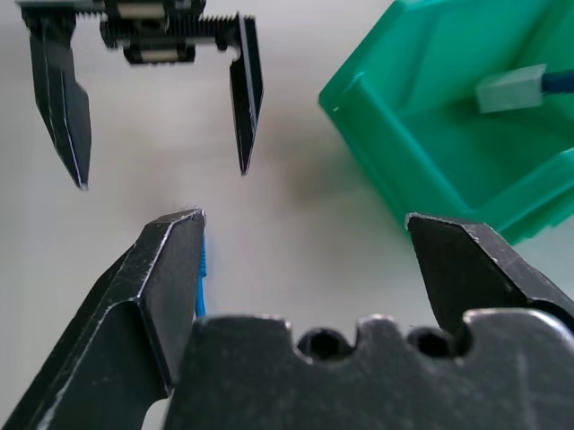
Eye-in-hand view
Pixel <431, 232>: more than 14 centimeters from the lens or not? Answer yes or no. No.
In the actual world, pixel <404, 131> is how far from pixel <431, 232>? A string stretched from pixel <404, 131> to pixel <431, 232> would measure 12 centimeters.
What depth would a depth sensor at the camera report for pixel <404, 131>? In camera coordinates, pixel <404, 131> has a depth of 19 centimeters.
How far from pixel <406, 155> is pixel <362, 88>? A straight line from pixel <362, 88> to pixel <406, 155> would be 5 centimeters long.
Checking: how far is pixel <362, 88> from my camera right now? The z-distance from the camera to pixel <362, 88> is 20 centimeters.
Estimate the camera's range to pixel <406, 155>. The range from the camera to pixel <406, 155> is 19 centimeters.
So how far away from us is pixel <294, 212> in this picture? The range from the camera to pixel <294, 212> is 22 centimeters.
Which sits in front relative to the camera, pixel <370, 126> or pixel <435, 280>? Between pixel <370, 126> and pixel <435, 280>, the one closer to the camera is pixel <435, 280>.
